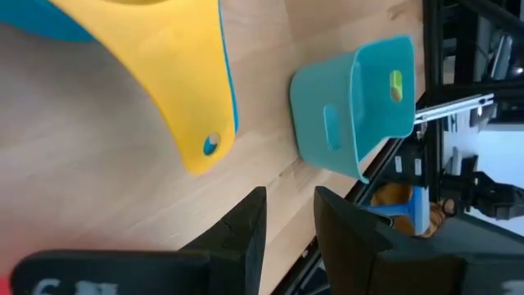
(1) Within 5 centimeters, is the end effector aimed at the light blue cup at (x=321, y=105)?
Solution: Yes
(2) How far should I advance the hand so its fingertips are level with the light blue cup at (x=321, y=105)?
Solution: Approx. 102 millimeters
